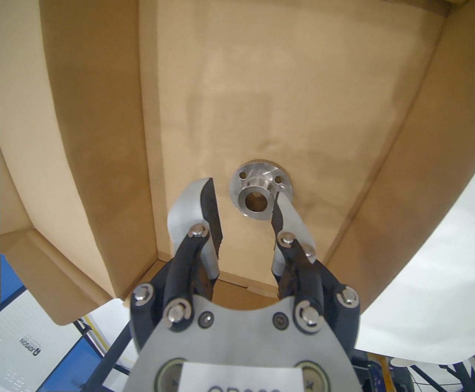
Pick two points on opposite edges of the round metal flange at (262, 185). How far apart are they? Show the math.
Actual size ~ 4.8 cm
Opposite edges: (237, 207), (282, 170)
Size in pixels = sqrt((282 - 237)**2 + (207 - 170)**2) = 58 px
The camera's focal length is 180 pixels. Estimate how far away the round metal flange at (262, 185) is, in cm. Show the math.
Depth = focal length * actual size / size in pixels = 180 * 4.8 / 58 = 14.9 cm
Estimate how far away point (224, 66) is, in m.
0.122
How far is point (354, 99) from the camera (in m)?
0.113
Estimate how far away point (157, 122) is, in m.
0.150
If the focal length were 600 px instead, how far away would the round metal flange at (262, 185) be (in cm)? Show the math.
Depth = focal length * actual size / size in pixels = 600 * 4.8 / 58 = 49.7 cm
